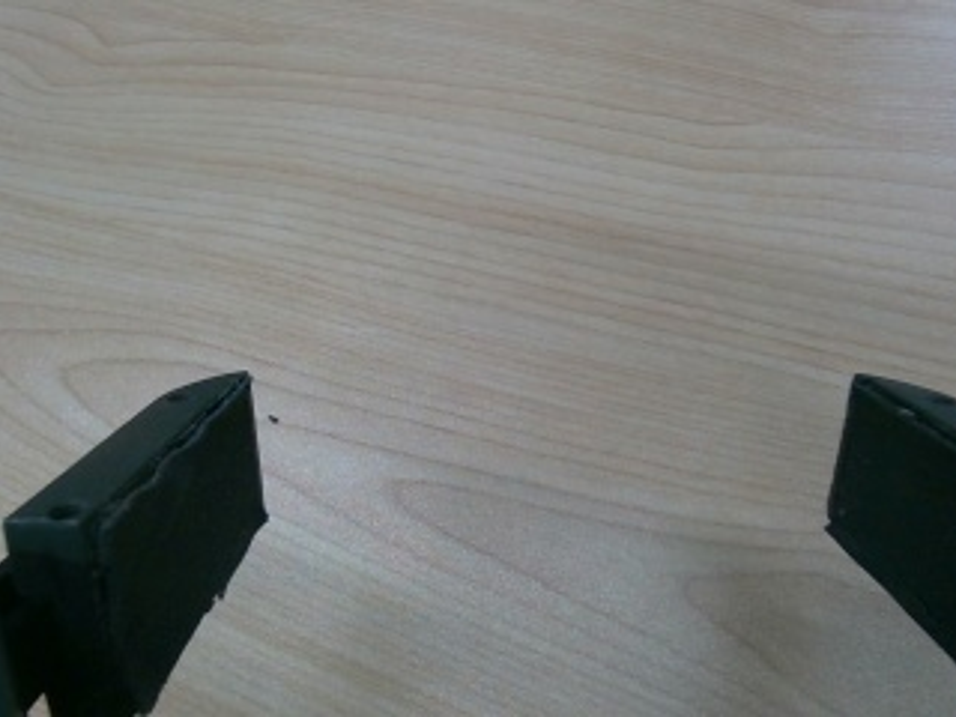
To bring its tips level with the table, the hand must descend 2.4 centimeters.
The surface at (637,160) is 0.0 centimeters above the table.
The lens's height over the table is 12.3 centimeters.
